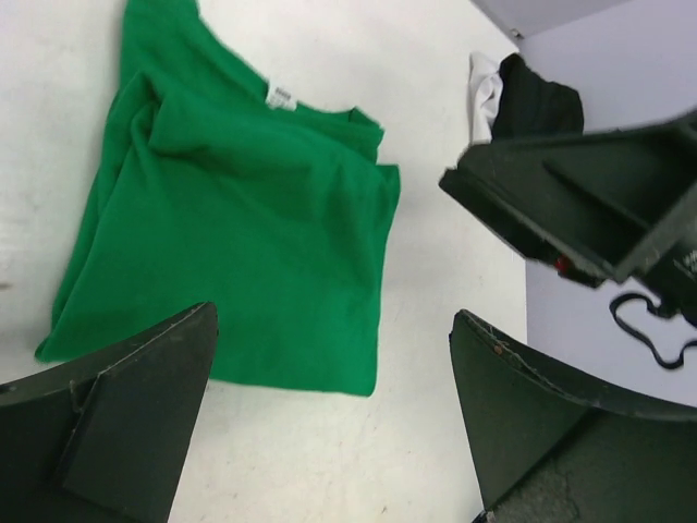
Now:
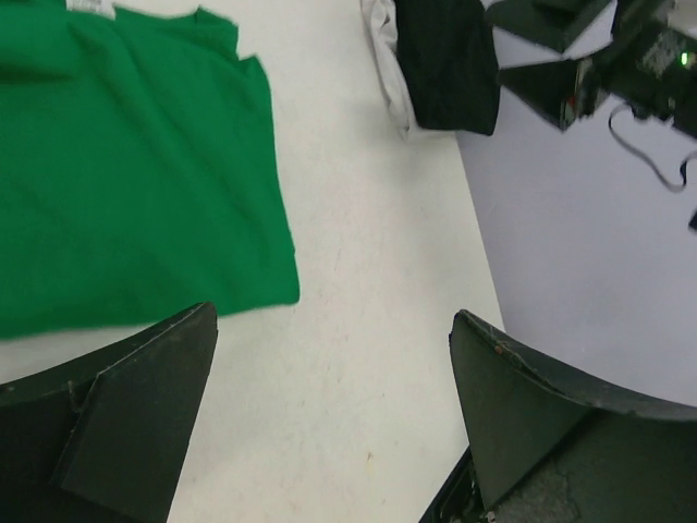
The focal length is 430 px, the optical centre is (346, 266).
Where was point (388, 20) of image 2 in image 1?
[492, 96]
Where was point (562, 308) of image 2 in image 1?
hidden
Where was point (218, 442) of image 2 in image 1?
[262, 464]
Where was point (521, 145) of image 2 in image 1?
hidden
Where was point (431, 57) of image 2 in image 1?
[523, 137]
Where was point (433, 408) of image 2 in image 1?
[449, 474]
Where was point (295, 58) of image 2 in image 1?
[405, 116]
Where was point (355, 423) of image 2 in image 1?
[379, 473]
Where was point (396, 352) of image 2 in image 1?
[429, 412]
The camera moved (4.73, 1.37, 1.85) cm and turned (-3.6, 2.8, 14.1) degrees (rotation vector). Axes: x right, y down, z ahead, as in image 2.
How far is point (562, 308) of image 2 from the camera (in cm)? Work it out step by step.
In image 1: hidden, so can't triangulate
Depth ~ 72.7 cm
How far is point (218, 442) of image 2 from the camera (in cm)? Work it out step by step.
In image 1: (262, 464)
Lens distortion: small
Corrected for the turn = (262, 464) rotated by (3.6, -2.8, -14.1) degrees = (290, 450)
Parallax in x = 290 - 218 = 72 px
Pixels from centre = 290 - 346 = -56 px
Depth = (focal length * move right - pixels from centre * move ahead) / parallax = (430 * 4.73 - (-56) * 1.85) / 72 = (2033.9 - (-103.6)) / 72 = 2137.5 / 72 = 29.7 cm
